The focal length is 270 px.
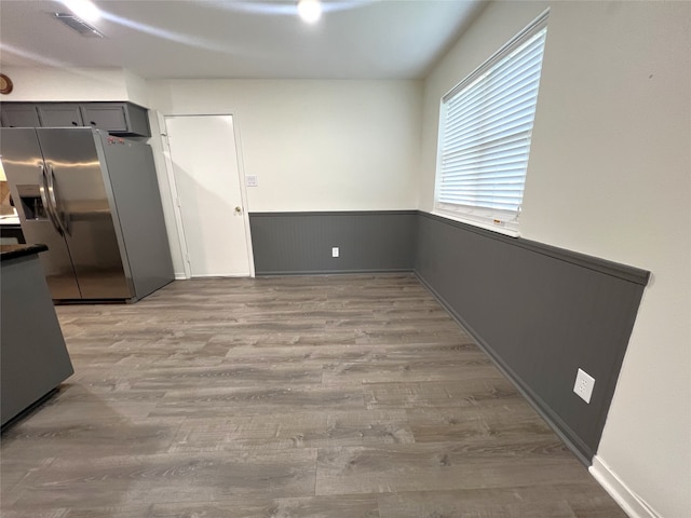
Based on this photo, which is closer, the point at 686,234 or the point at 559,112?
the point at 686,234

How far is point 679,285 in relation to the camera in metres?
0.90

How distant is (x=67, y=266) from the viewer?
297 cm

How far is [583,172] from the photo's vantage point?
125 cm

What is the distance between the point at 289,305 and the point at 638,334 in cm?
263

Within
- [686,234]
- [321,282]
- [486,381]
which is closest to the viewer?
[686,234]

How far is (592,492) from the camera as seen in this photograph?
116 centimetres

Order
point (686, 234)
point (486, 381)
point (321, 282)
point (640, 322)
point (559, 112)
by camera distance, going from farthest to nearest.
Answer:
1. point (321, 282)
2. point (486, 381)
3. point (559, 112)
4. point (640, 322)
5. point (686, 234)

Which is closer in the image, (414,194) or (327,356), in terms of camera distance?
(327,356)

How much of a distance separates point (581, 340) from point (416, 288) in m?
2.17

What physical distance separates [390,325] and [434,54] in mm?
2708

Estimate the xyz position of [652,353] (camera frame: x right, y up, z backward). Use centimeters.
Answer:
(112, -34, -99)

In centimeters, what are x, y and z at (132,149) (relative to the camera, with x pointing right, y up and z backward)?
(-246, 127, -315)

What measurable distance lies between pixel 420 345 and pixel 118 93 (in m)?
4.11

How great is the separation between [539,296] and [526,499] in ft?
3.18

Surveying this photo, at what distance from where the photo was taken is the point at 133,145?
3.18 m

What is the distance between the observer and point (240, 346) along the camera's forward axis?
7.39 feet

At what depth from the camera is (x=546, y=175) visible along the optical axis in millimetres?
1481

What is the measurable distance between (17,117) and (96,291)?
212 cm

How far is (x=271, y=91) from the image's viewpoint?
3.39 m

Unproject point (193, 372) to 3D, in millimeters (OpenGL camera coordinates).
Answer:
(-1083, -813, -1948)

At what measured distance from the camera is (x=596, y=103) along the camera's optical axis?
1175 millimetres
